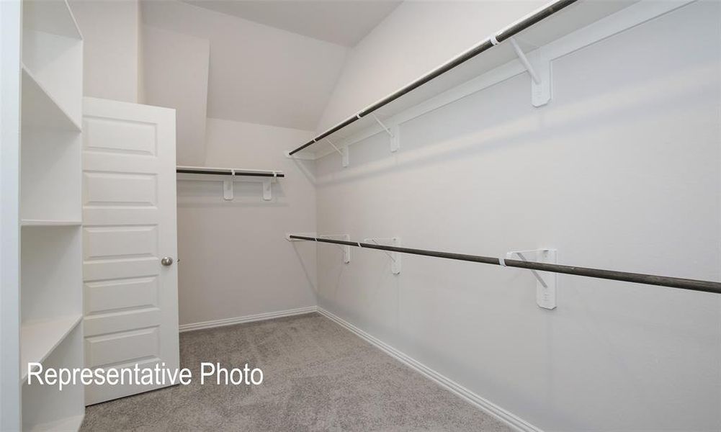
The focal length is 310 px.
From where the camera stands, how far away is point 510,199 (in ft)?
5.09

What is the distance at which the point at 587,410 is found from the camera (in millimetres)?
1260

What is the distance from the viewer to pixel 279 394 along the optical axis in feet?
6.11

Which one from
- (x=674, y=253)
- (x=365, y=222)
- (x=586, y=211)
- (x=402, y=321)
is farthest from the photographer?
(x=365, y=222)

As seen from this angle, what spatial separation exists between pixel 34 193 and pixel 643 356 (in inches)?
98.8

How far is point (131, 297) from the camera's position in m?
1.94

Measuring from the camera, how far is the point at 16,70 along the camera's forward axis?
844mm

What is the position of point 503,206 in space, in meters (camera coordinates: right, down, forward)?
(0.72, -0.05, 1.58)

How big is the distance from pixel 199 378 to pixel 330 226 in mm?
1744

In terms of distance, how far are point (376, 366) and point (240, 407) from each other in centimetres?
90

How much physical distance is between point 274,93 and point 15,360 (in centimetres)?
275

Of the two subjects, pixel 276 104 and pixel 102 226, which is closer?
pixel 102 226

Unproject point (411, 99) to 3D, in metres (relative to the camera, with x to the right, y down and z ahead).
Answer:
(0.32, -0.73, 1.98)

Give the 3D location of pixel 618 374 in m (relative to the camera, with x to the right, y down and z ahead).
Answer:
(0.96, 0.59, 1.17)

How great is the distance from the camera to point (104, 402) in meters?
1.84

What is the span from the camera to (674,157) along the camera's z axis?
1047 mm

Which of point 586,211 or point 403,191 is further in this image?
point 403,191

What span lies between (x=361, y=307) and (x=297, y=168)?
1719 mm

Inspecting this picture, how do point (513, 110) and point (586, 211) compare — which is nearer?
point (586, 211)

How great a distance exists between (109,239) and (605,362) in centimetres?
256

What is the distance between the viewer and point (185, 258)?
3.04m

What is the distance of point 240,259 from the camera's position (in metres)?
3.29

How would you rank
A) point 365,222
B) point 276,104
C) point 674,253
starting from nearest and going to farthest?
point 674,253
point 365,222
point 276,104
